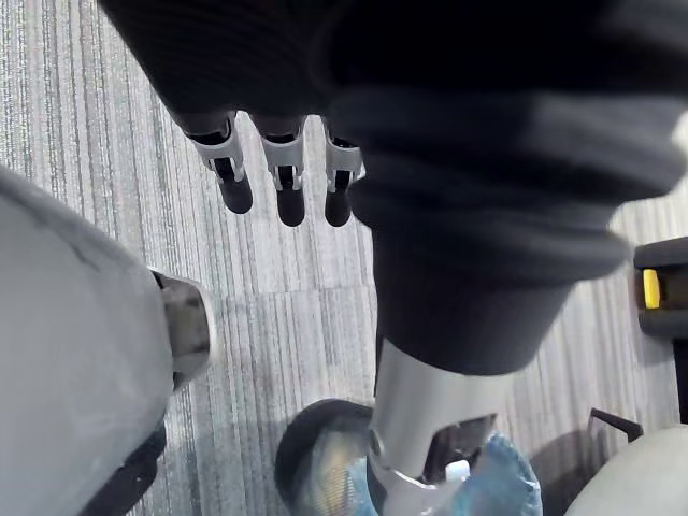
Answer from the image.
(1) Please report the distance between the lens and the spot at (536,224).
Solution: around 6.1 centimeters
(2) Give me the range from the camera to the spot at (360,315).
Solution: around 56.1 centimeters
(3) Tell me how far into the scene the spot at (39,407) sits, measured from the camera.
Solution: around 12.3 centimeters
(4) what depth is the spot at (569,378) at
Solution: around 85.0 centimeters
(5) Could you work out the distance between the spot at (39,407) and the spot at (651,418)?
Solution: around 150.7 centimeters
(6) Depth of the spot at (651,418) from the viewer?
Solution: around 105.8 centimeters
